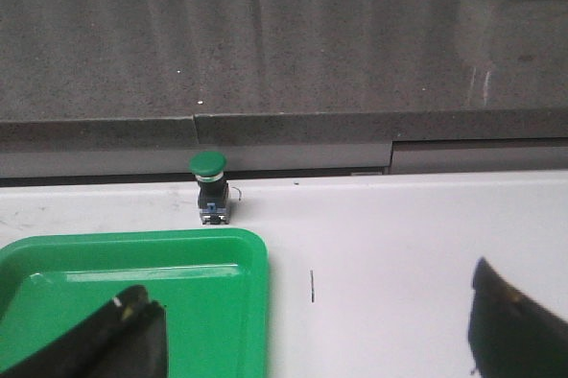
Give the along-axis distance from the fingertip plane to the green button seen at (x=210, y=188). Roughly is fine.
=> 36 cm forward.
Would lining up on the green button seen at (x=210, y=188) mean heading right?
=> Nope
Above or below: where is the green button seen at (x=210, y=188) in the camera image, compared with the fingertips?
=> Above.
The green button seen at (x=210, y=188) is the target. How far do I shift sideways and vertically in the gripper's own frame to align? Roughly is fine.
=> 10 cm left and 10 cm down.
